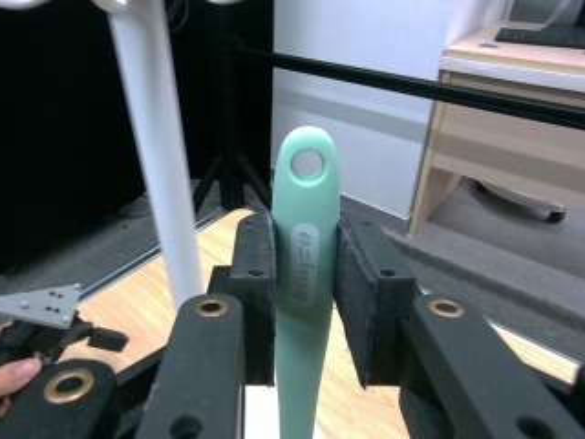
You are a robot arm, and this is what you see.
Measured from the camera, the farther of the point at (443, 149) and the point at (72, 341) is the point at (443, 149).
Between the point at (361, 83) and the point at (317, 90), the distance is 0.500 m.
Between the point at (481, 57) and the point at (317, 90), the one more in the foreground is the point at (481, 57).
